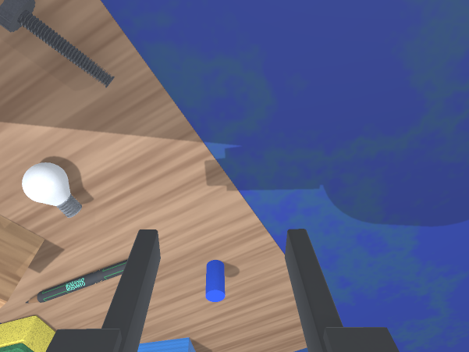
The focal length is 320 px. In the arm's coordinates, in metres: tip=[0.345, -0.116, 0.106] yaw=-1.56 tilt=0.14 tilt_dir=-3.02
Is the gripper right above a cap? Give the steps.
Cap: at (214, 281)
Going straight down, the gripper lands at: (221, 163)
Error right in the picture ≈ -0.006 m
Error up in the picture ≈ -0.093 m
Picture right, in the arm's axes = (cos(yaw), sin(yaw)) = (cos(-1.56), sin(-1.56)) = (0.011, -1.000)
Picture up, in the arm's axes = (-sin(yaw), cos(yaw)) = (1.000, 0.011)
Move = error right × picture right + error up × picture up = -0.006 × (0.011, -1.000) + (-0.093) × (1.000, 0.011) = (-0.093, 0.005) m
New position = tip + move = (0.345, -0.116) + (-0.093, 0.005) = (0.252, -0.111) m
Distance to move = √((-0.093)² + 0.005²) = 0.093 m
Lined up (within 0.02 m)? 0.093 ≥ 0.02, so no
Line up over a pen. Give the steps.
Pen: at (79, 282)
Going straight down, the gripper lands at: (221, 163)
Error right in the picture ≈ -0.117 m
Error up in the picture ≈ -0.108 m
Picture right, in the arm's axes = (cos(yaw), sin(yaw)) = (cos(-1.56), sin(-1.56)) = (0.011, -1.000)
Picture up, in the arm's axes = (-sin(yaw), cos(yaw)) = (1.000, 0.011)
Move = error right × picture right + error up × picture up = -0.117 × (0.011, -1.000) + (-0.108) × (1.000, 0.011) = (-0.109, 0.116) m
New position = tip + move = (0.345, -0.116) + (-0.109, 0.116) = (0.236, 0.000) m
Distance to move = √((-0.109)² + 0.116²) = 0.159 m
Lined up already (within 0.02 m)? 0.159 ≥ 0.02, so no
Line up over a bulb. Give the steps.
Bulb: at (50, 187)
Going straight down, the gripper lands at: (221, 163)
Error right in the picture ≈ -0.103 m
Error up in the picture ≈ -0.001 m
Picture right, in the arm's axes = (cos(yaw), sin(yaw)) = (cos(-1.56), sin(-1.56)) = (0.011, -1.000)
Picture up, in the arm's axes = (-sin(yaw), cos(yaw)) = (1.000, 0.011)
Move = error right × picture right + error up × picture up = -0.103 × (0.011, -1.000) + (-0.001) × (1.000, 0.011) = (-0.002, 0.103) m
New position = tip + move = (0.345, -0.116) + (-0.002, 0.103) = (0.343, -0.013) m
Distance to move = √((-0.002)² + 0.103²) = 0.103 m
Lined up already (within 0.02 m)? 0.103 ≥ 0.02, so no
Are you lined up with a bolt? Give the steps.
Bolt: at (21, 15)
Going straight down, the gripper lands at: (221, 163)
Error right in the picture ≈ -0.093 m
Error up in the picture ≈ 0.093 m
Picture right, in the arm's axes = (cos(yaw), sin(yaw)) = (cos(-1.56), sin(-1.56)) = (0.011, -1.000)
Picture up, in the arm's axes = (-sin(yaw), cos(yaw)) = (1.000, 0.011)
Move = error right × picture right + error up × picture up = -0.093 × (0.011, -1.000) + 0.093 × (1.000, 0.011) = (0.092, 0.094) m
New position = tip + move = (0.345, -0.116) + (0.092, 0.094) = (0.437, -0.022) m
Distance to move = √(0.092² + 0.094²) = 0.132 m
Lined up (within 0.02 m)? 0.132 ≥ 0.02, so no
